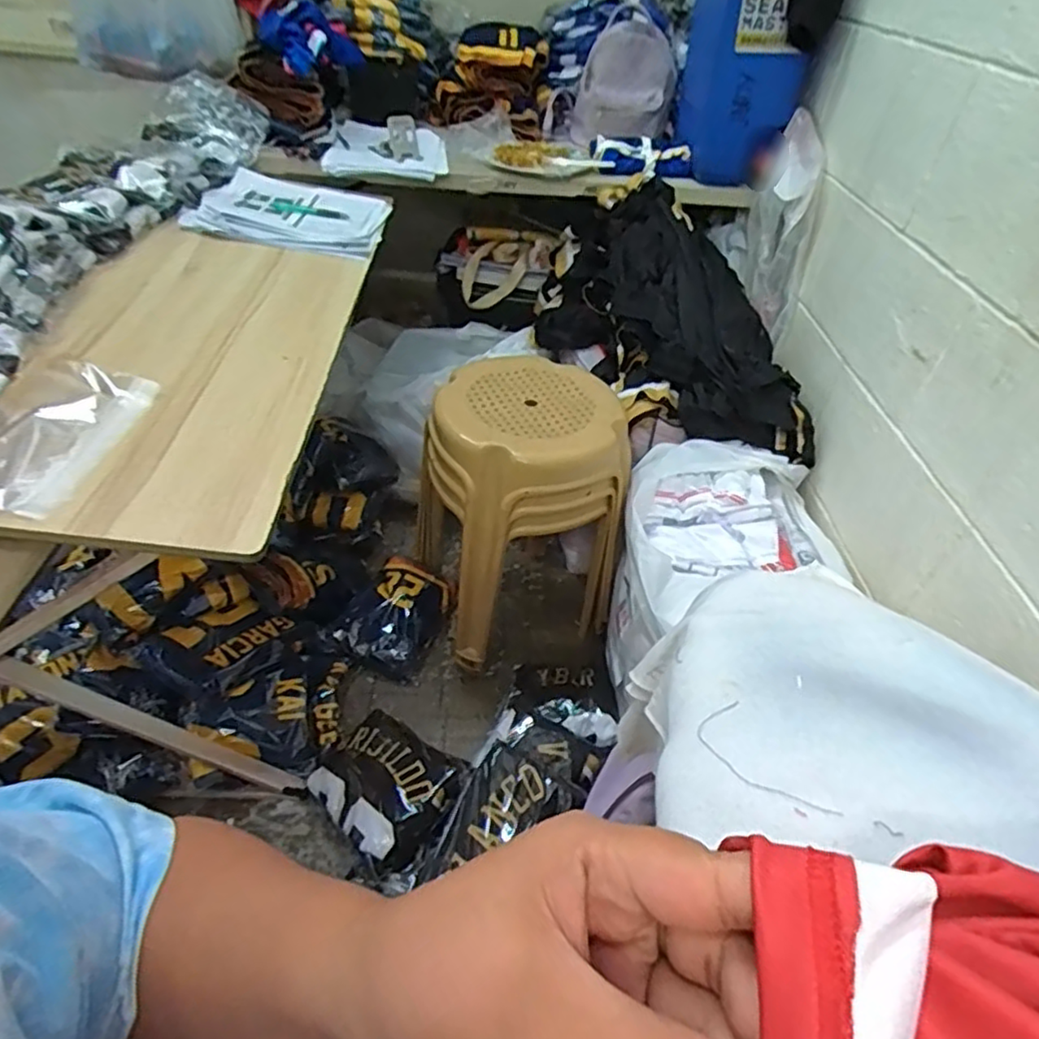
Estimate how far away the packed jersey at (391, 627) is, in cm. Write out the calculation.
Opposite edges: (423, 569), (365, 667)
Physical size ≈ 22.9 cm
Size in the image = √((423 - 365)² + (667 - 569)²) = 114 px
Focal length ≈ 650 px
Depth = focal length × physical size / size in the image = 650 × 22.9 / 114 = 130.6 cm
